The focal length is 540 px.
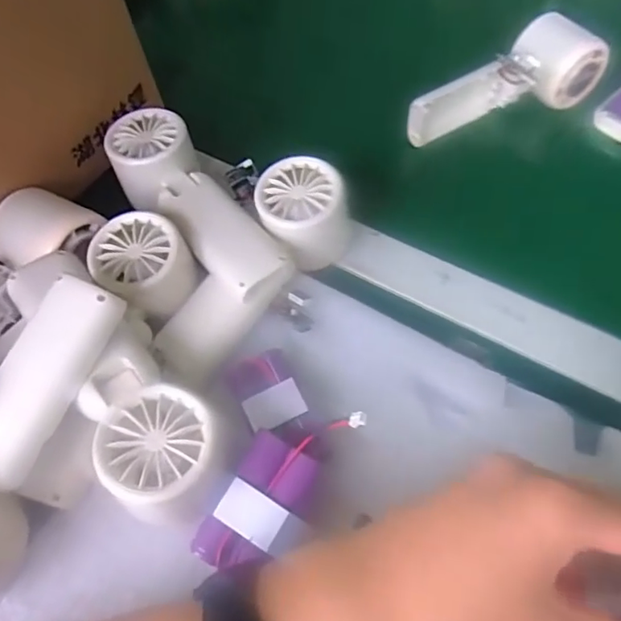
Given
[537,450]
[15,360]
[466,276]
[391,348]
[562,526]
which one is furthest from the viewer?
[466,276]

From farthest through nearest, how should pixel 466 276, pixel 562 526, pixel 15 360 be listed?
pixel 466 276 → pixel 15 360 → pixel 562 526

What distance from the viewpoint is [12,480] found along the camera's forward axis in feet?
0.824

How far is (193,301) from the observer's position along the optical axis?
0.325 meters

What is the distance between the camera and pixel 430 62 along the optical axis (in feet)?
2.051

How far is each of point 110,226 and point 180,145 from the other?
0.079 m

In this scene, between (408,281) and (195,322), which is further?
(408,281)

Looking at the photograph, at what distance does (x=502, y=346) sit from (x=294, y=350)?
0.433 ft

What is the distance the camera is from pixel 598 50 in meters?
0.416

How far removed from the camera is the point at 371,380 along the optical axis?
0.309 metres

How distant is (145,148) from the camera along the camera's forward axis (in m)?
0.351

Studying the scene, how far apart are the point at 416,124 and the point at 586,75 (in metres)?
0.144

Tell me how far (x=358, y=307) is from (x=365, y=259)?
0.045 meters

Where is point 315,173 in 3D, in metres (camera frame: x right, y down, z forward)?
(0.003, -0.086, 0.338)

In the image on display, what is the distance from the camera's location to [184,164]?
36.4cm

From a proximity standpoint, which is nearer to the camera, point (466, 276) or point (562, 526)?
point (562, 526)

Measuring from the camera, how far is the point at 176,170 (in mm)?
360

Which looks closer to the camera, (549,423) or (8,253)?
(549,423)

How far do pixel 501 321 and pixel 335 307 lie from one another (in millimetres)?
107

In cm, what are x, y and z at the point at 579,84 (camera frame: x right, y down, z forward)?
(21.6, -18.1, 43.1)

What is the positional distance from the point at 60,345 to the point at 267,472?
0.389ft

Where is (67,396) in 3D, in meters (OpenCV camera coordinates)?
(-0.118, 0.042, 0.262)

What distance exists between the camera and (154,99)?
421 mm
